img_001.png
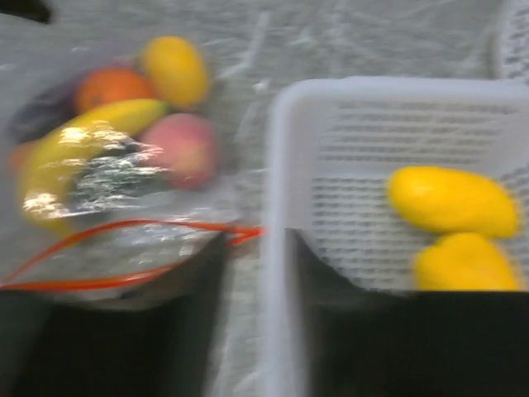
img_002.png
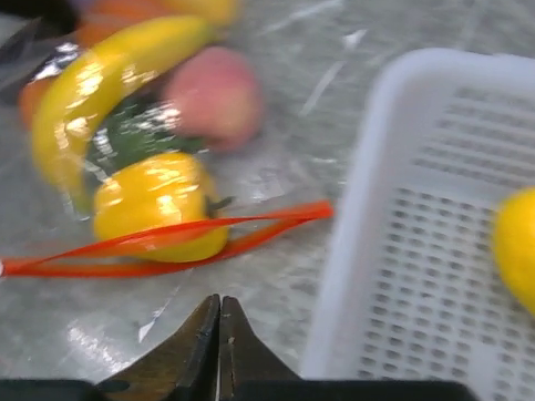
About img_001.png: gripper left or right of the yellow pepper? left
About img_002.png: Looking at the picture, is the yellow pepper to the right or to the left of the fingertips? left
